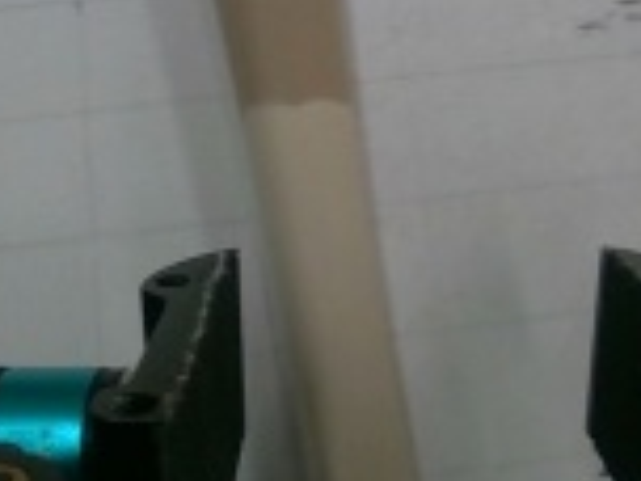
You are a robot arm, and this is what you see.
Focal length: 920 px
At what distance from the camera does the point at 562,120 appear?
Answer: 5.5 in
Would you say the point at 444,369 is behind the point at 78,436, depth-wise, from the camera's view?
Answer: yes
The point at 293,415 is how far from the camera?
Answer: 4.9 in
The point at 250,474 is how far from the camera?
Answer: 4.8 in
